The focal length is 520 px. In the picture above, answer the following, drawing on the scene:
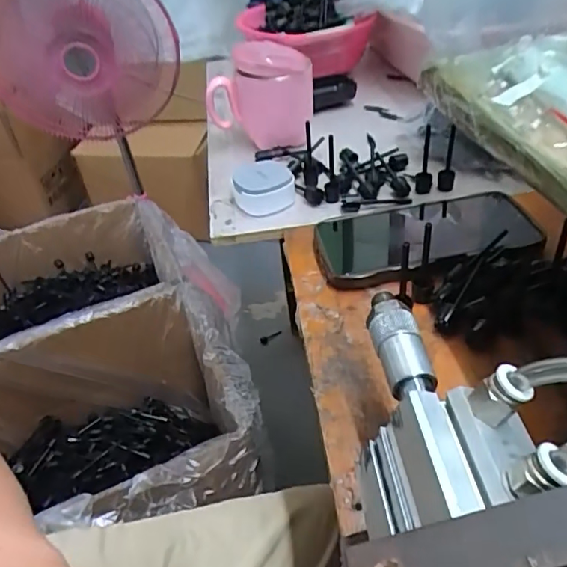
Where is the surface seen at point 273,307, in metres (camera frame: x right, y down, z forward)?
(-0.028, 0.066, 1.430)

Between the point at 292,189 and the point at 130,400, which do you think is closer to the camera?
the point at 292,189

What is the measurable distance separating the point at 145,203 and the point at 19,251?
261 mm

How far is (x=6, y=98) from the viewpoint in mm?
980

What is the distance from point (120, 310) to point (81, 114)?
1.451 ft

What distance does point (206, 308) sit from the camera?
787mm

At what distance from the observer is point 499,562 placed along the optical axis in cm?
14.4

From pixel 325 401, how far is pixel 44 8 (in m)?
0.93

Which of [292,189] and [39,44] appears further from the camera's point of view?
[39,44]

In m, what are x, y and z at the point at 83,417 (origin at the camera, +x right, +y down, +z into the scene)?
(-0.337, 0.225, 0.884)

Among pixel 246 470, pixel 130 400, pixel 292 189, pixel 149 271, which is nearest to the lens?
pixel 292 189

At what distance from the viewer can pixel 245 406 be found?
629 millimetres

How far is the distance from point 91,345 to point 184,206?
2.483 feet

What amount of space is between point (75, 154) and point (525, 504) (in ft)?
5.65

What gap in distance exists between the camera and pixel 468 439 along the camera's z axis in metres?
0.19

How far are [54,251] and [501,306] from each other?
3.062 ft

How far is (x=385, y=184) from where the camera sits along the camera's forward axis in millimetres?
490

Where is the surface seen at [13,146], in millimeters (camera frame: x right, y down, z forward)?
(-839, -426, 1629)

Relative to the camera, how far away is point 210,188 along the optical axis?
51.9cm

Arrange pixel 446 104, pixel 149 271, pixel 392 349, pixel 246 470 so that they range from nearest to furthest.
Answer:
1. pixel 392 349
2. pixel 446 104
3. pixel 246 470
4. pixel 149 271

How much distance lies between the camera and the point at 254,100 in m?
0.56

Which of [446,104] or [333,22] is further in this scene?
[333,22]

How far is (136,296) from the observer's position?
32.20 inches
